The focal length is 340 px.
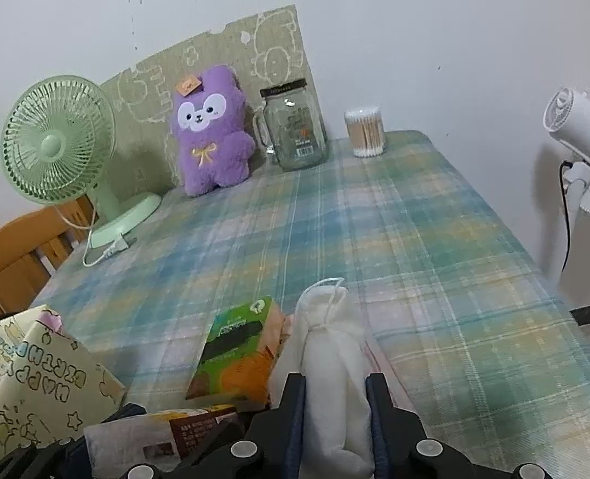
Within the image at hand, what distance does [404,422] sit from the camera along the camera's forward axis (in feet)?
0.267

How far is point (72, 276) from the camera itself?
489 millimetres

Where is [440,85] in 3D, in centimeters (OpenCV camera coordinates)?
(25.3, -29.5, 53.6)

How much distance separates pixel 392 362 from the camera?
18.6cm

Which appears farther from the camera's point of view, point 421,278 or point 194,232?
point 194,232

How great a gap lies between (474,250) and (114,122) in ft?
1.753

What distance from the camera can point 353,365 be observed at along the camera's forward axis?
0.109 m

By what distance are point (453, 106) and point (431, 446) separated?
631 millimetres

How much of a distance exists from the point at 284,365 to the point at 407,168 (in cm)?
36.2

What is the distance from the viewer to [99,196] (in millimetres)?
565

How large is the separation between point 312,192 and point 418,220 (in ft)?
0.519

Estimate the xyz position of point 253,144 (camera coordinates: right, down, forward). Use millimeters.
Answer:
(-72, -165, 566)

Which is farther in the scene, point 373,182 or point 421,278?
point 373,182

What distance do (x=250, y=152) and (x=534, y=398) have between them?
529 millimetres

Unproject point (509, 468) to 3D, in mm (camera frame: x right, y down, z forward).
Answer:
(100, 105, 107)

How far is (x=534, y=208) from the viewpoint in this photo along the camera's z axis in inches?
24.94

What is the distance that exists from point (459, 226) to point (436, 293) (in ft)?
0.309

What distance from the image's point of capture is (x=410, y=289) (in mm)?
234

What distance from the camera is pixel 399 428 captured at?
0.257 feet

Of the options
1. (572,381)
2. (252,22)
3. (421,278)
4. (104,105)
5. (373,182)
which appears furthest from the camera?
(252,22)

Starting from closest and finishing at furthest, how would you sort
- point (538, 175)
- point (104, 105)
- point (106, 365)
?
point (106, 365) → point (104, 105) → point (538, 175)

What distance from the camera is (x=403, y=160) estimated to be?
0.454 m

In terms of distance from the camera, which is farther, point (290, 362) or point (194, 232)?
point (194, 232)
